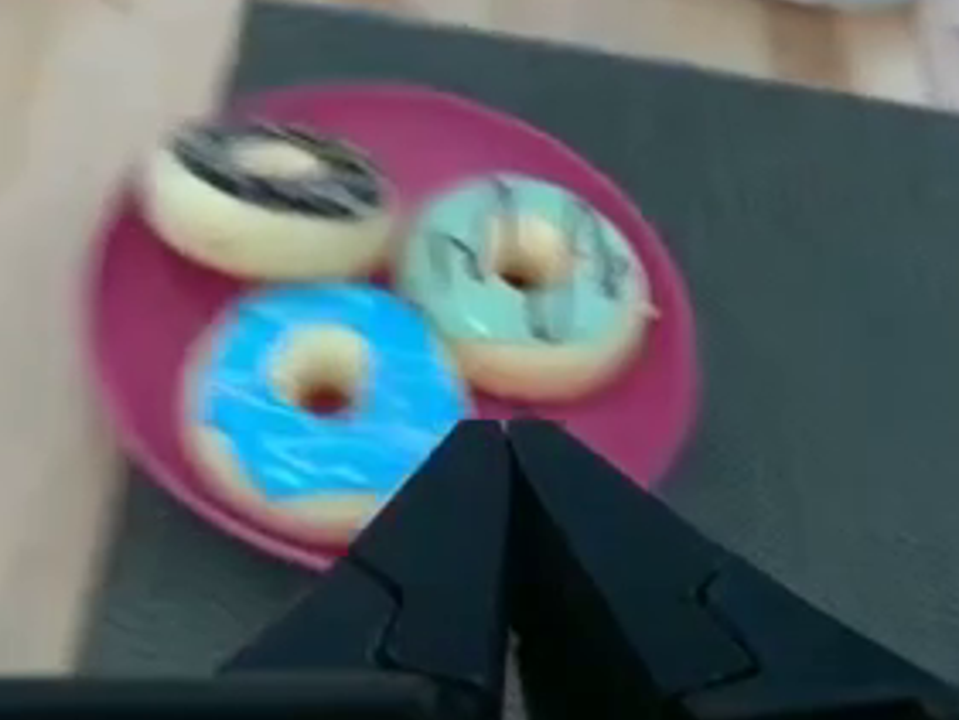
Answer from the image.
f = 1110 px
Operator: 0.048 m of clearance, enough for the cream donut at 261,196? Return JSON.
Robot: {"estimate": false}
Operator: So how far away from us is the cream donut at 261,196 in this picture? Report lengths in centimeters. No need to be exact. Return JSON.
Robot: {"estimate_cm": 33}
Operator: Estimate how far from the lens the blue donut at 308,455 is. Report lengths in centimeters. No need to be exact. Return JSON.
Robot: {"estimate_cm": 31}
